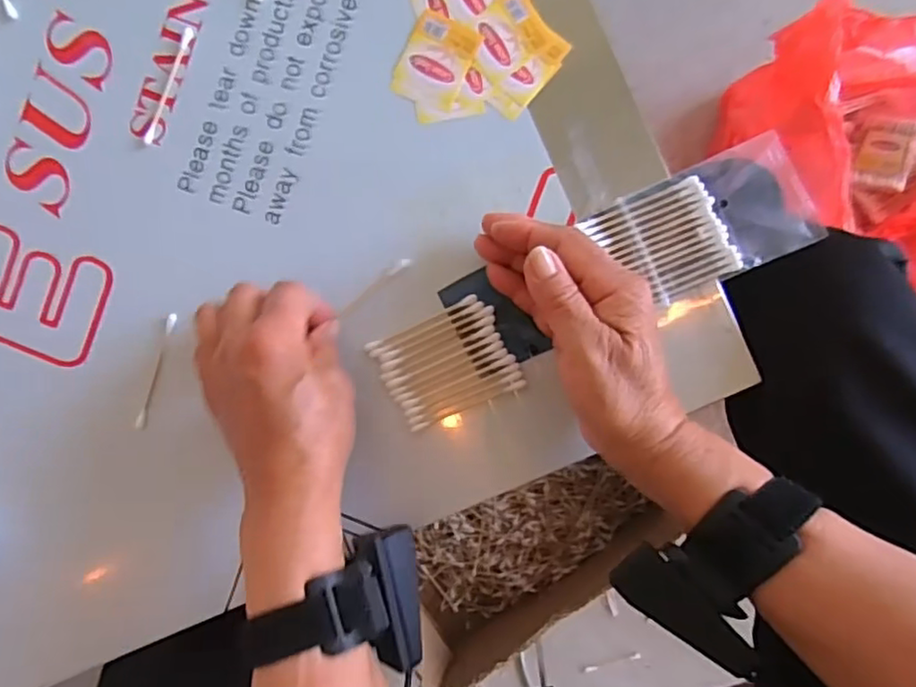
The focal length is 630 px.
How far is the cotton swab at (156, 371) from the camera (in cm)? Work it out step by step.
Edge pixels: (173, 313), (138, 429)
Real size ~ 7.4 cm
Size in pixels = sqrt((173 - 138)**2 + (429 - 313)**2) = 121 px
Depth = focal length * real size / size in pixels = 630 * 7.4 / 121 = 38.5 cm
